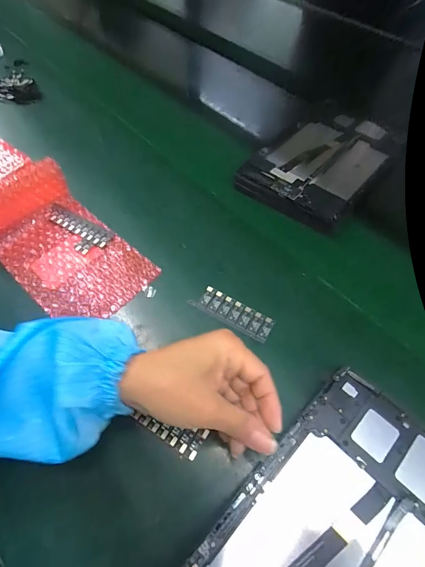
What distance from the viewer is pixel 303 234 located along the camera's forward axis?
0.422m

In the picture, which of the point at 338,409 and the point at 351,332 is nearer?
the point at 338,409

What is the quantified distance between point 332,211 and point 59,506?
1.356ft

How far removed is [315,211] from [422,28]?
2.606ft

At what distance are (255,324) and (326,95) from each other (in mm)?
923

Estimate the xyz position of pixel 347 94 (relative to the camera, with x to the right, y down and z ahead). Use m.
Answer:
(0.406, -0.567, 0.955)

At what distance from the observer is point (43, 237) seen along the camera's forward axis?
1.288 feet

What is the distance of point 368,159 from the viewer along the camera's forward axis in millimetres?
448

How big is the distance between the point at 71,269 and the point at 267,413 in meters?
0.270

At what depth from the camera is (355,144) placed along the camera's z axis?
1.552ft

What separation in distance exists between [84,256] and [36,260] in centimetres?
5.5

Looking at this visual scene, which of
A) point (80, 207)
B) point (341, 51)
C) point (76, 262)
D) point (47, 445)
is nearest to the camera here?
point (47, 445)

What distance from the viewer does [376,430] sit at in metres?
0.259

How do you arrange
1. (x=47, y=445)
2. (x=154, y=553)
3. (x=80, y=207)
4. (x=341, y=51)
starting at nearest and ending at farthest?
(x=47, y=445) → (x=154, y=553) → (x=80, y=207) → (x=341, y=51)

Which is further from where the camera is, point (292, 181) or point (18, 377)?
point (292, 181)

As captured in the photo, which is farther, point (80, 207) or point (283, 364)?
point (80, 207)

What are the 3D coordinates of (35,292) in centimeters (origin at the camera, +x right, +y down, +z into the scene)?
(-19.7, 1.0, 35.5)

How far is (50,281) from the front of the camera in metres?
0.362

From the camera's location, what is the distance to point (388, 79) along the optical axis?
36.06 inches

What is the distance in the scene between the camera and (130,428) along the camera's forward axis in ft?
0.932

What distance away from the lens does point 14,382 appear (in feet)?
0.725

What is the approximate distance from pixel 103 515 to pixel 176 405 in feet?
0.454

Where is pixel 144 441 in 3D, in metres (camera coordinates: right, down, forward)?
(-0.060, 0.139, 0.280)
